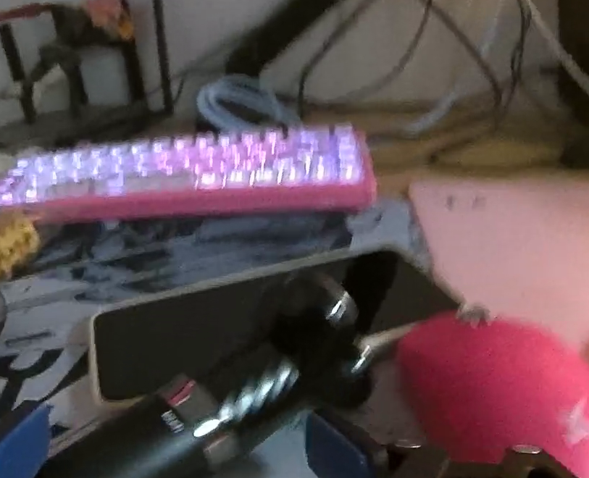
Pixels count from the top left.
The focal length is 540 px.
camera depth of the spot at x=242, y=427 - 15.2 cm
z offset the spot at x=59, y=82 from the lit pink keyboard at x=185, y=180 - 23.0 cm
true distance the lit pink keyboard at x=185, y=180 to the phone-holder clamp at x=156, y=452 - 26.2 cm
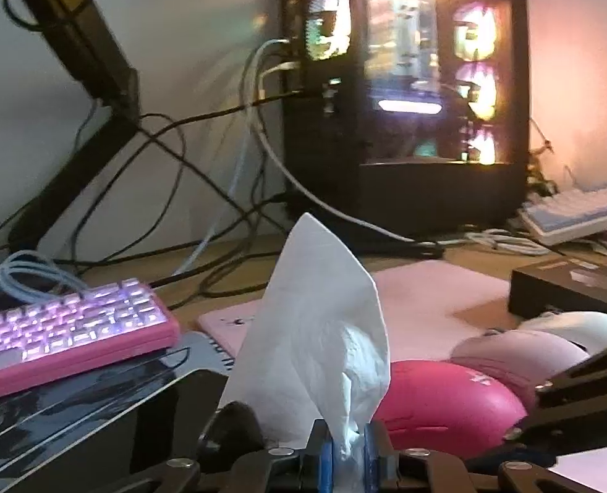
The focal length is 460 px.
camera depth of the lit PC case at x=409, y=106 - 61.7 cm
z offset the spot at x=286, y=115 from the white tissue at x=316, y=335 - 54.9 cm
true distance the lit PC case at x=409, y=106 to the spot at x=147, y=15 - 40.2 cm
